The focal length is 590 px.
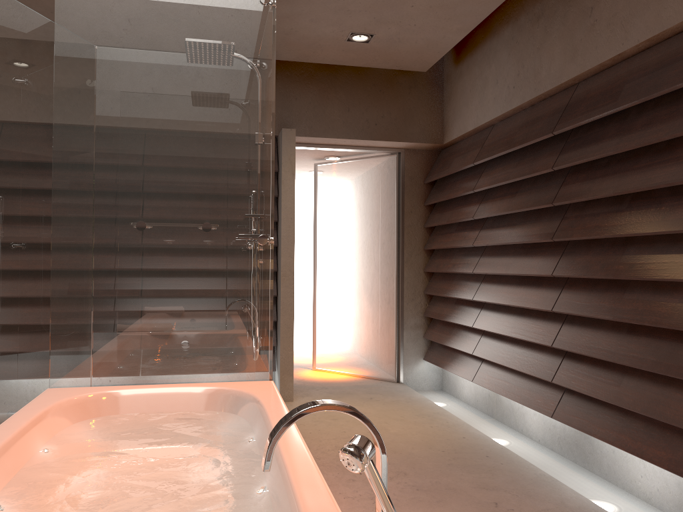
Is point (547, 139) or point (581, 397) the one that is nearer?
point (581, 397)

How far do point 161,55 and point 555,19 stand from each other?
7.06ft

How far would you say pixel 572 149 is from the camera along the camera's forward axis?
3059 millimetres

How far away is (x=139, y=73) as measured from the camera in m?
2.47

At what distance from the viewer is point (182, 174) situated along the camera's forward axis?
2505mm

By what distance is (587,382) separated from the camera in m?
2.89

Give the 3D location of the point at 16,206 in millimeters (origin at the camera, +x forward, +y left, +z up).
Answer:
(2704, 1486, 227)

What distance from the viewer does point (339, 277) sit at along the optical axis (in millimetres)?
5449

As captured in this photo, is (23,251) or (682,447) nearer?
(682,447)

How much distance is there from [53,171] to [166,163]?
17.4 inches

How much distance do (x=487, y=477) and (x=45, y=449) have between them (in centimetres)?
193

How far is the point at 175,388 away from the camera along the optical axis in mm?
2399

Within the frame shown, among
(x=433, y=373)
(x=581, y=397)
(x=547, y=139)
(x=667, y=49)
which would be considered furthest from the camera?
(x=433, y=373)

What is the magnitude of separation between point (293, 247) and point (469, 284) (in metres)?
1.31

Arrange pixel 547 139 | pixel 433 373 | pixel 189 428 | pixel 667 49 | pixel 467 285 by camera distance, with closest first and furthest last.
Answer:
pixel 189 428, pixel 667 49, pixel 547 139, pixel 467 285, pixel 433 373

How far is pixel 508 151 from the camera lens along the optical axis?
365 cm

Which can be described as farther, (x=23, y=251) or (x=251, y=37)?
(x=23, y=251)

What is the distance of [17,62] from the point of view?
2.70m

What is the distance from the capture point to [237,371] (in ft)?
8.34

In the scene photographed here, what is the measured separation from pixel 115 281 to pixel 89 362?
0.35 meters

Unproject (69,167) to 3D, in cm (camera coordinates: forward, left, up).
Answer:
(241, 111, 36)

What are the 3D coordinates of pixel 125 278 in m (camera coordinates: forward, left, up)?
(2.45, 0.90, -0.09)

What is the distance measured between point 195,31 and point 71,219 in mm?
946
